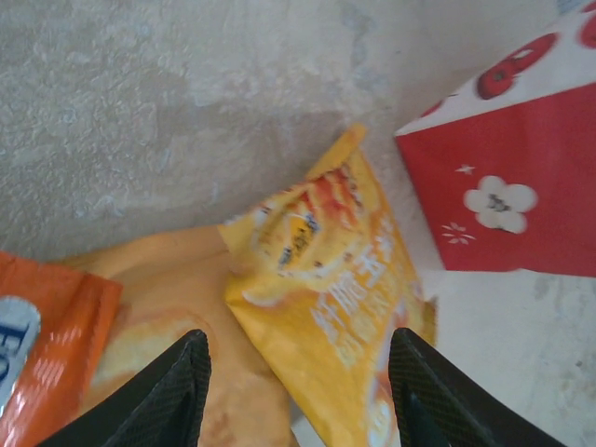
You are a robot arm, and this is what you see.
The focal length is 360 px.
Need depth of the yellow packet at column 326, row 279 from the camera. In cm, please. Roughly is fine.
about 15 centimetres
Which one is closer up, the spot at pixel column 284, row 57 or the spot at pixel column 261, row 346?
the spot at pixel column 261, row 346
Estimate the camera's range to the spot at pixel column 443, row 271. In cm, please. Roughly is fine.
about 27 centimetres
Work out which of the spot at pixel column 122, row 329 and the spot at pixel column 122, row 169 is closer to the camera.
the spot at pixel column 122, row 329
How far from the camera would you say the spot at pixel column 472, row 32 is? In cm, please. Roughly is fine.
about 32 centimetres
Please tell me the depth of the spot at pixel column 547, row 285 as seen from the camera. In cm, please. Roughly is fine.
about 38 centimetres
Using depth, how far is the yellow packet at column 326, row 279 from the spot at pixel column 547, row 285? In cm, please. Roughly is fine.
about 34 centimetres
